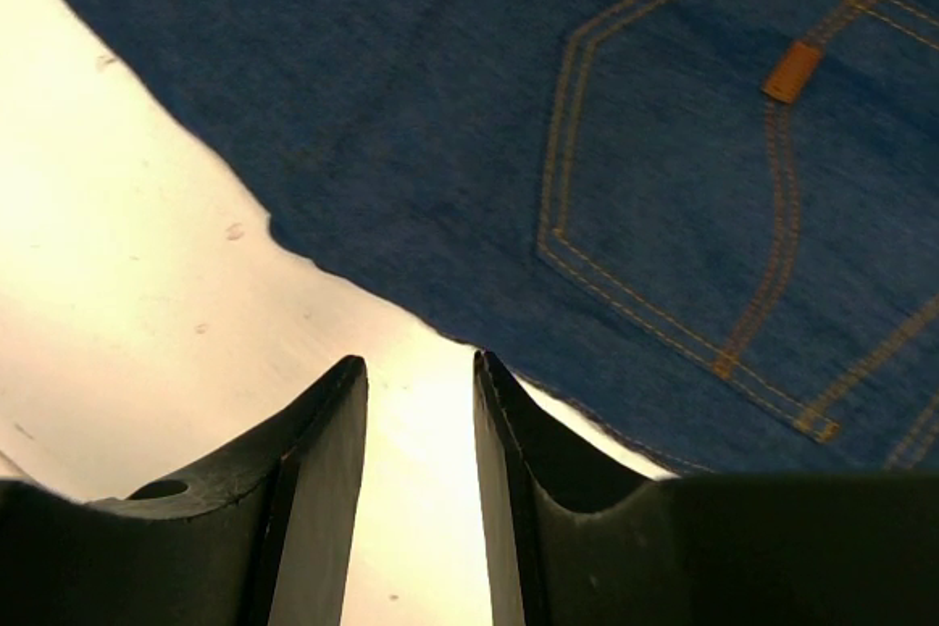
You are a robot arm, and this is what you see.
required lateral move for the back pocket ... right
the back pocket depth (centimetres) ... 21.1
